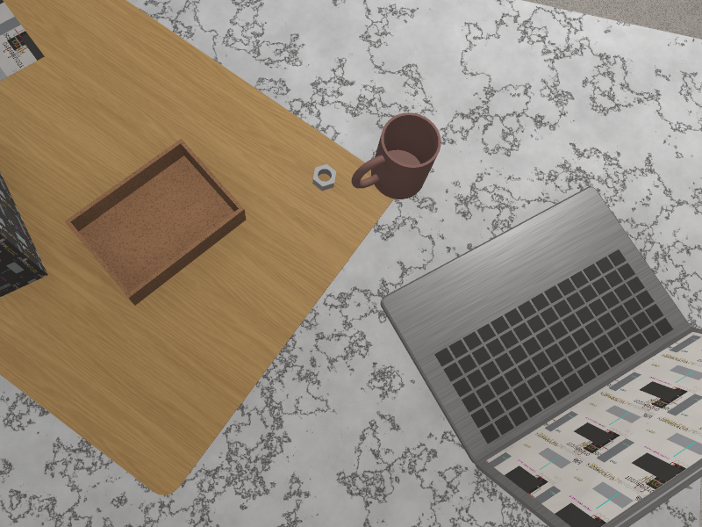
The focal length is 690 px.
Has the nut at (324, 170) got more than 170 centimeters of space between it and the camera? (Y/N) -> N.
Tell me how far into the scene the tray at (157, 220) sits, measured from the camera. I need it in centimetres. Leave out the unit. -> 79.1
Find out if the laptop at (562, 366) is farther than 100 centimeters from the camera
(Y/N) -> N.
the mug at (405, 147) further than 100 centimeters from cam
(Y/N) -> N.
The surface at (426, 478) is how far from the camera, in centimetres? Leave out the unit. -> 74.0
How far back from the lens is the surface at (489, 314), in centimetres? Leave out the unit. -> 78.8
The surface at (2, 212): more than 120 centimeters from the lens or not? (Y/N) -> N.
